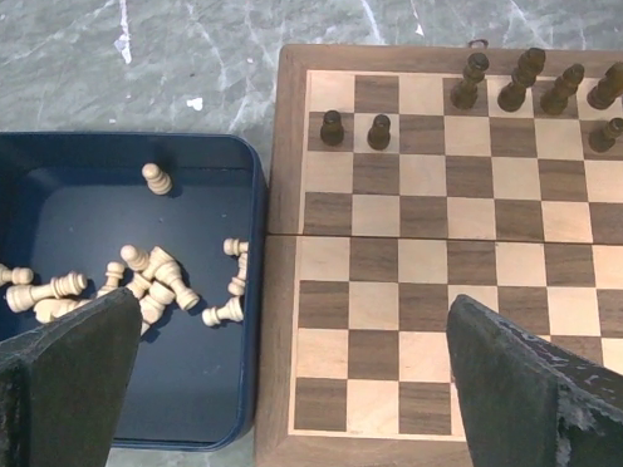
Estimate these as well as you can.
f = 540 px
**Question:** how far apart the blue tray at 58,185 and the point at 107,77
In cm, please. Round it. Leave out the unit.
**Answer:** 9

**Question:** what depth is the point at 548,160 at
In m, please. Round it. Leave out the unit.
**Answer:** 0.36

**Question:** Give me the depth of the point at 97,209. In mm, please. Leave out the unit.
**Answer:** 384

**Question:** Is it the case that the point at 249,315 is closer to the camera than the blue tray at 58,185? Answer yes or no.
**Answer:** Yes

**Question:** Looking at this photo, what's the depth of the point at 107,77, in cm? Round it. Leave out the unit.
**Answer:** 42

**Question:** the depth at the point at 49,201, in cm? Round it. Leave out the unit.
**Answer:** 39

